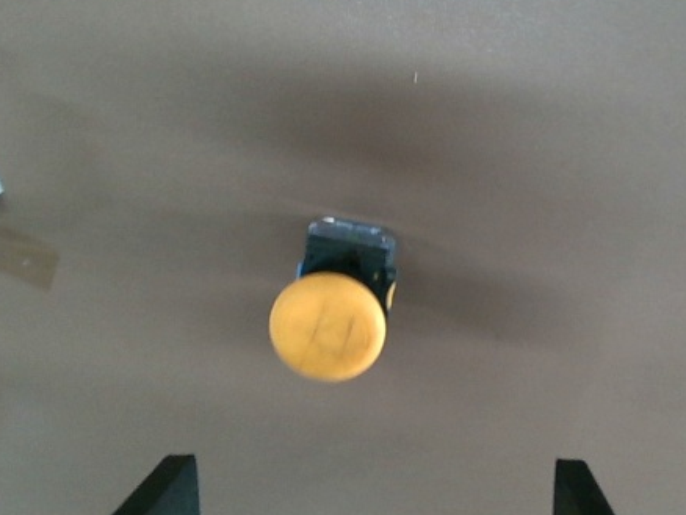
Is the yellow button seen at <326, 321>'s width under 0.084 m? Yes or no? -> Yes
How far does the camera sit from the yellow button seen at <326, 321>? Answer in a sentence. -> The distance from the camera to the yellow button seen at <326, 321> is 7.9 in.
